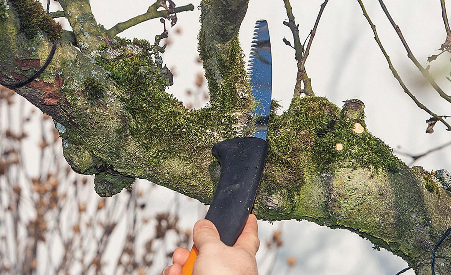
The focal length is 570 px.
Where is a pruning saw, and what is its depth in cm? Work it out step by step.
Pixel: (242, 153)
Edges: (189, 274), (267, 23)
Size in the image = √((267 - 189)² + (274 - 23)²) = 263 px
Actual size ≈ 27.4 cm
Distance from the camera = focal length · actual size / size in the image = 570 · 27.4 / 263 = 59.4 cm
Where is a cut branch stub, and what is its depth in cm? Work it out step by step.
Pixel: (111, 184)
Edges: (94, 185), (134, 181)
Size in the image = √((134 - 94)² + (185 - 181)²) = 40 px
Actual size ≈ 4.9 cm
Distance from the camera = focal length · actual size / size in the image = 570 · 4.9 / 40 = 69.8 cm
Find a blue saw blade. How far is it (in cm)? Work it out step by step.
Pixel: (261, 76)
Edges: (261, 20), (262, 139)
Size in the image = √((262 - 261)² + (139 - 20)²) = 119 px
Actual size ≈ 13.5 cm
Distance from the camera = focal length · actual size / size in the image = 570 · 13.5 / 119 = 64.7 cm
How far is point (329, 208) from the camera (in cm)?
63.2
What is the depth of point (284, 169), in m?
0.62
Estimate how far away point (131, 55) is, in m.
0.65
